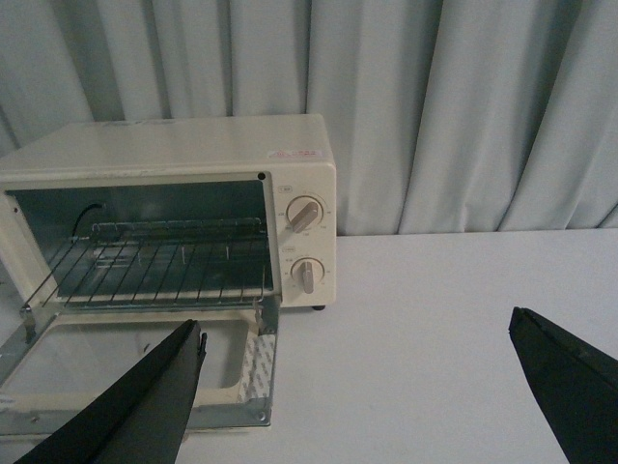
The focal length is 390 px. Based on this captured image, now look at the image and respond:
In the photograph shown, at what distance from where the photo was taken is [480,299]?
1.670 ft

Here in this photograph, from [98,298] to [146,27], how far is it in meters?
0.338

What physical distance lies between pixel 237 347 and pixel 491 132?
0.452m

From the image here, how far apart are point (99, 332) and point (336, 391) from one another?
293mm

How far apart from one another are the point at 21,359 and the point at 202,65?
0.409m

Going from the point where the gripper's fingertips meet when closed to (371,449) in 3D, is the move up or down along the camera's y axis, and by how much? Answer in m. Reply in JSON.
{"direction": "down", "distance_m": 0.168}

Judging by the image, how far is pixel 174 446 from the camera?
0.085 meters

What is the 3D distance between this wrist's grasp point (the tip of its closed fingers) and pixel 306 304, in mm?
359

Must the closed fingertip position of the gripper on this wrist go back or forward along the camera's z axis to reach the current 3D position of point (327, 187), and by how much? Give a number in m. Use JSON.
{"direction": "forward", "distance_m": 0.278}

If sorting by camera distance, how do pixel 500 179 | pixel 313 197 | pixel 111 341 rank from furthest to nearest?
pixel 500 179
pixel 111 341
pixel 313 197

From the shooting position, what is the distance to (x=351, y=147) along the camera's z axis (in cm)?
55.6

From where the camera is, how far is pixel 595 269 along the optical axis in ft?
1.825

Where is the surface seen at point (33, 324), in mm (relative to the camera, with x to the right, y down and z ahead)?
(-337, 107, 464)

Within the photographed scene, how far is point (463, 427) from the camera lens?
0.355m

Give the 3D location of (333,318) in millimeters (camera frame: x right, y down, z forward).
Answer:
(30, 102, 481)

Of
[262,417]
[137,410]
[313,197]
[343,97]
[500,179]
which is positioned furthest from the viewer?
[500,179]

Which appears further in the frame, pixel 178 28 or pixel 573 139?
pixel 573 139

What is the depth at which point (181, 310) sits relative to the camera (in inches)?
17.63

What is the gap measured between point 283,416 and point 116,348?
8.43 inches

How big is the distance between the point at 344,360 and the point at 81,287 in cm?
33.0

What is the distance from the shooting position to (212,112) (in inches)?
20.97

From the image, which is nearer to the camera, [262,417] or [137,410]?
[137,410]

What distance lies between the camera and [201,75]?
504 mm

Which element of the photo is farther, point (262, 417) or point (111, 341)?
point (111, 341)

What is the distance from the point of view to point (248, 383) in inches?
14.27

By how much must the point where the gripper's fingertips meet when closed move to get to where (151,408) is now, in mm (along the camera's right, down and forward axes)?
(-39, 11, -26)

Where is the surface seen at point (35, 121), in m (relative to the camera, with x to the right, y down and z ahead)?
(-0.379, -0.159, 0.526)
